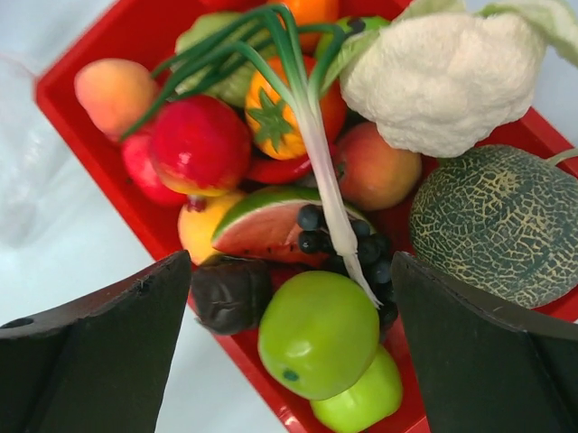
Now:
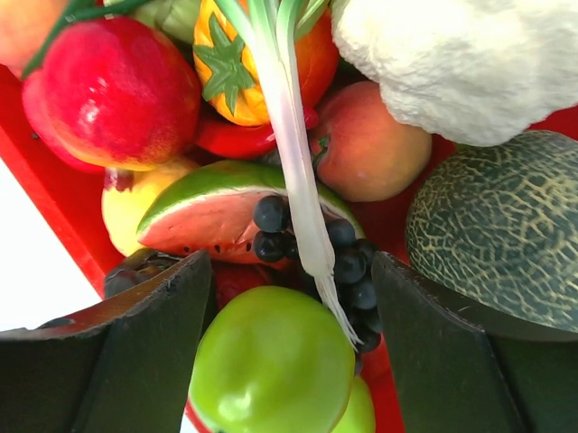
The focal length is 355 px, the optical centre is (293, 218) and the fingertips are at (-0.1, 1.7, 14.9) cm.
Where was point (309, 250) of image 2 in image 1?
[339, 237]
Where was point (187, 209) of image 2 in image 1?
[249, 219]
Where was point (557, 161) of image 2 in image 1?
[503, 163]
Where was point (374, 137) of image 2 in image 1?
[377, 160]
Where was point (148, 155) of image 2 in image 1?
[221, 183]
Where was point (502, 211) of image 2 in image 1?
[469, 199]
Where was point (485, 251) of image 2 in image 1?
[461, 227]
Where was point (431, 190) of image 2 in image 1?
[422, 194]
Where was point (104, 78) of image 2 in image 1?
[194, 134]
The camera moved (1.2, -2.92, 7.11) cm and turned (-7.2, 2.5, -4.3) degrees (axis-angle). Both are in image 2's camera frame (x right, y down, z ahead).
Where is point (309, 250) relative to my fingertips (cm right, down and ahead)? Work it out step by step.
Same point in image 1: (339, 237)
Lens distortion: small
With the camera's turn undone = (339, 237) rotated by (7.2, -2.5, 4.3) degrees = (323, 195)
Disparity in y = 195 - 250 = -55 px
Pixels from centre = 195 - 218 = -23 px
Depth = (focal length × move down - pixels from centre × move ahead) / disparity = (355 × (-2.92) - (-23) × 7.11) / (-55) = (-1036.6 - (-163.53)) / (-55) = -873.07 / (-55) = 15.9 cm
Right of the camera = (x - centre x) × depth / focal length = (309 - 293) × 15.9 / 355 = 0.7 cm
Down from the camera = (y - centre y) × depth / focal length = (250 - 218) × 15.9 / 355 = 1.4 cm
From the fingertips = (right, down, depth) - fingertips = (0.7, 1.4, 15.9) - (-0.1, 1.7, 14.9) = (0.8, -0.3, 1.0) cm
Would closing now pinch that exact spot? maybe
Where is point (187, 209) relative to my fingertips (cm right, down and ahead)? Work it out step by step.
Same point in image 1: (249, 219)
Lens distortion: small
With the camera's turn undone = (249, 219) rotated by (7.2, -2.5, 4.3) degrees = (234, 170)
Disparity in x = 234 - 187 = 47 px
Pixels from centre = 234 - 293 = -59 px
Depth = (focal length × move right - pixels from centre × move ahead) / disparity = (355 × 1.2 - (-59) × 7.11) / 47 = (426 - (-419.49)) / 47 = 845.49 / 47 = 18.0 cm
Right of the camera = (x - centre x) × depth / focal length = (187 - 293) × 18.0 / 355 = -5.4 cm
Down from the camera = (y - centre y) × depth / focal length = (209 - 218) × 18.0 / 355 = -0.5 cm
From the fingertips = (right, down, depth) - fingertips = (-5.4, -0.5, 18.0) - (-0.1, 1.7, 14.9) = (-5.3, -2.2, 3.1) cm
Would closing now pinch that exact spot? no
